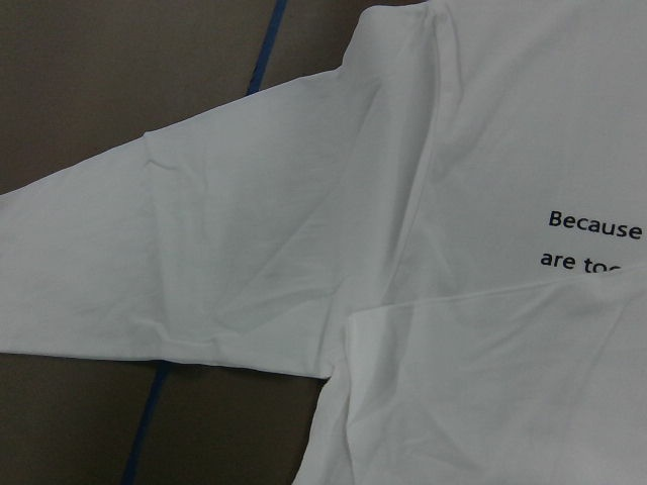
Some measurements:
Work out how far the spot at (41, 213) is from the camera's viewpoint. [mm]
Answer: 411 millimeters
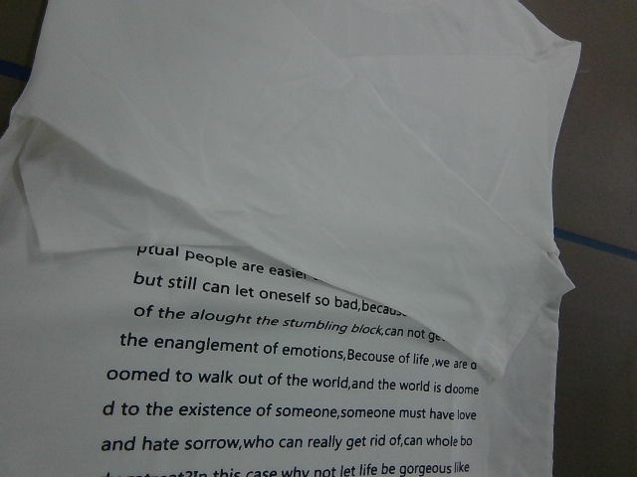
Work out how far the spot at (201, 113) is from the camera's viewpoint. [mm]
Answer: 350 millimeters
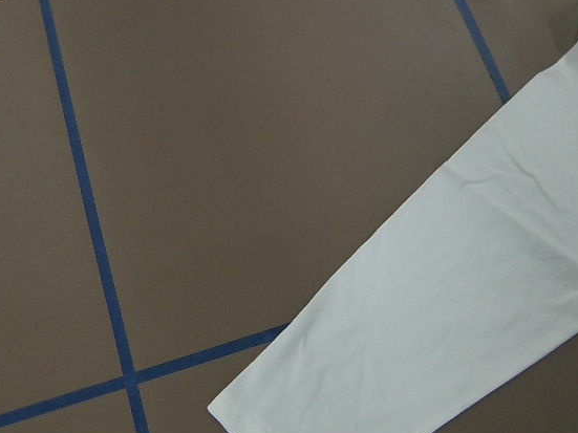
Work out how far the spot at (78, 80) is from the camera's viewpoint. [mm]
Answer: 461 millimeters
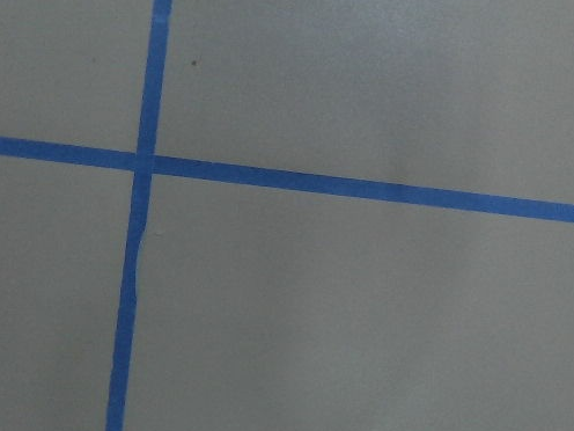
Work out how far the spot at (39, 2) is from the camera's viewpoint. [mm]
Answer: 304 millimeters
